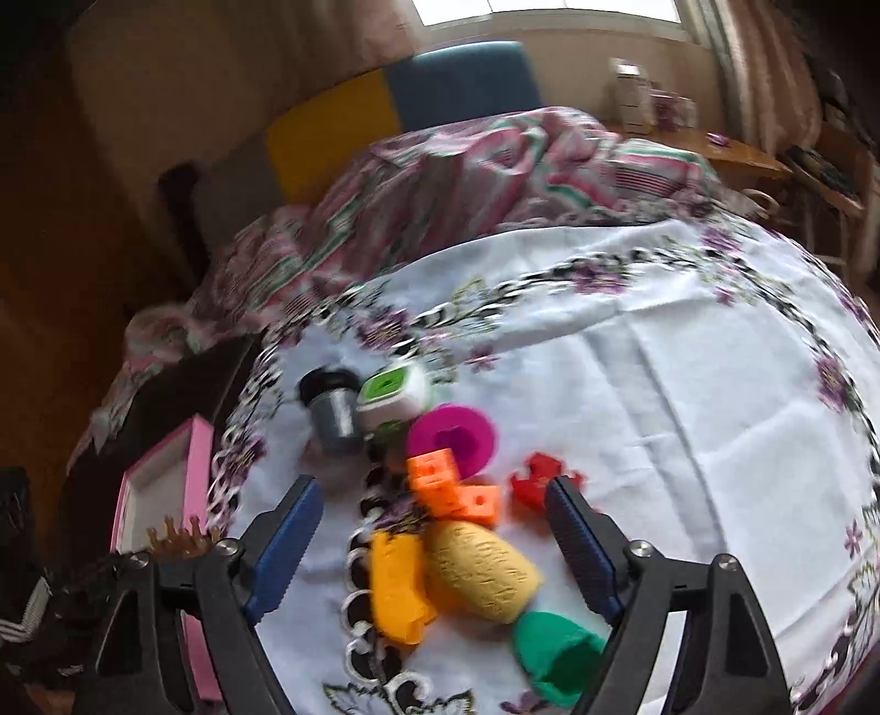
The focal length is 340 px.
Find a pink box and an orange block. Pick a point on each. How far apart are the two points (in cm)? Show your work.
Pink box: at (169, 480), depth ~ 30.8 cm
Orange block: at (432, 472), depth ~ 16.9 cm
Difference across the image ~ 32.8 cm
Depth difference = 30.8 - 16.9 = 13.9 cm
Distance = sqrt(difference across the image**2 + depth difference**2) = sqrt(32.8**2 + 13.9**2) = 35.6 cm
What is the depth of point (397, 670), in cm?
14.4
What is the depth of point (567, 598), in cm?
15.0
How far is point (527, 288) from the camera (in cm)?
32.6
